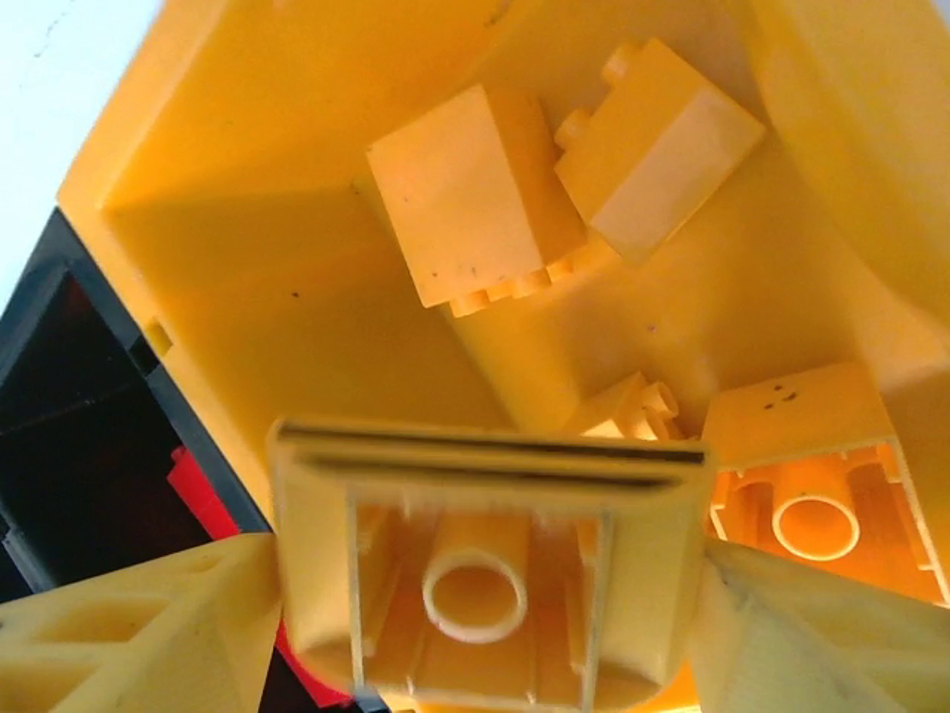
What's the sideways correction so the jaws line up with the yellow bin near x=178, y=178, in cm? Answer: 5.9 centimeters to the left.
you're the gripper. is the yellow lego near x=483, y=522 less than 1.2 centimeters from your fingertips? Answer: No.
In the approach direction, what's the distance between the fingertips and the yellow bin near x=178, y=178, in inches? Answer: 1.9 inches.
